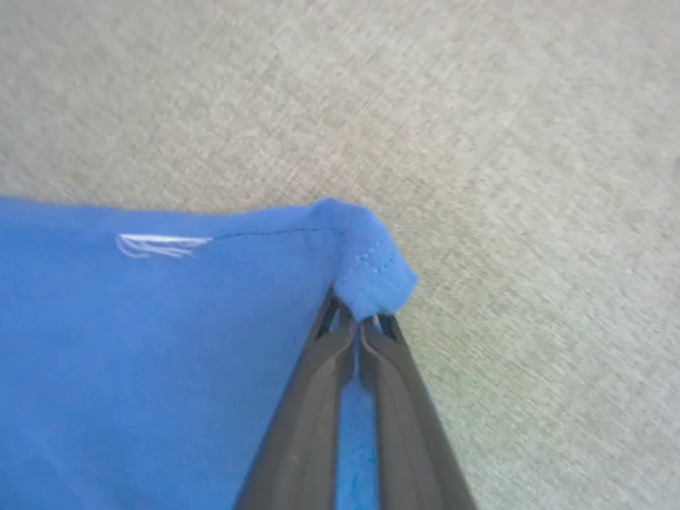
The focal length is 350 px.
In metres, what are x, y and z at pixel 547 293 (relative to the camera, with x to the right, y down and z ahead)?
(0.066, 0.012, 0.109)

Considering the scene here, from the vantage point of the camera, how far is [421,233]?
0.106m

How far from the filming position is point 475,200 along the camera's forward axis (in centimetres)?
10.7

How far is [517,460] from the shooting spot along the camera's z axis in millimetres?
109

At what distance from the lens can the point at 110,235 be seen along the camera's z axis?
0.094m

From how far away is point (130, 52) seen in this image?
0.099 metres

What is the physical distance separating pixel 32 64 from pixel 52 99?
0.012 metres

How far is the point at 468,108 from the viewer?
0.107 m

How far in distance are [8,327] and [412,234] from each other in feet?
0.385

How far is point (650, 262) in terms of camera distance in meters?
0.112

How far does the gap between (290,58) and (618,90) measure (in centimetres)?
10.7

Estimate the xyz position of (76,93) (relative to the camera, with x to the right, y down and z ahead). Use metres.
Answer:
(-0.076, -0.047, 0.099)

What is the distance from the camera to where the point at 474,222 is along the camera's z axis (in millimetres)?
107

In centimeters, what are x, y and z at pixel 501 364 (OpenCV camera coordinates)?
(5.1, 3.4, 10.8)

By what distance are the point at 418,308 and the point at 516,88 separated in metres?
0.076

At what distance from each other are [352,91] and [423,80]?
0.88 inches

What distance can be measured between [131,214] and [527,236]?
4.64 inches

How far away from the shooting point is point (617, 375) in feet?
0.365
